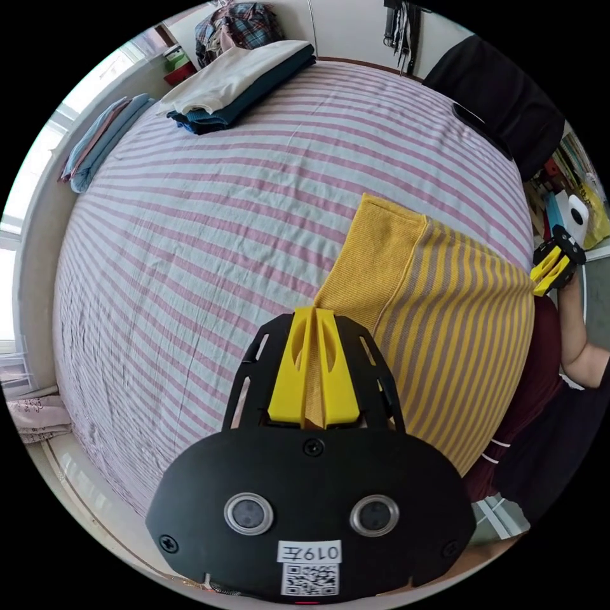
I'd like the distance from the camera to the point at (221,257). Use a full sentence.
The point at (221,257) appears at a camera distance of 26.1 cm.
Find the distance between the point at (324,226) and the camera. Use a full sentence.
The photo places the point at (324,226) at a depth of 24.1 cm.
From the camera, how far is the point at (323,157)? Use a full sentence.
The point at (323,157) has a depth from the camera of 23.7 cm.
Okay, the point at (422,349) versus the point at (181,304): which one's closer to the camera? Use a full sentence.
Between the point at (181,304) and the point at (422,349), the nearer to the camera turns out to be the point at (422,349).
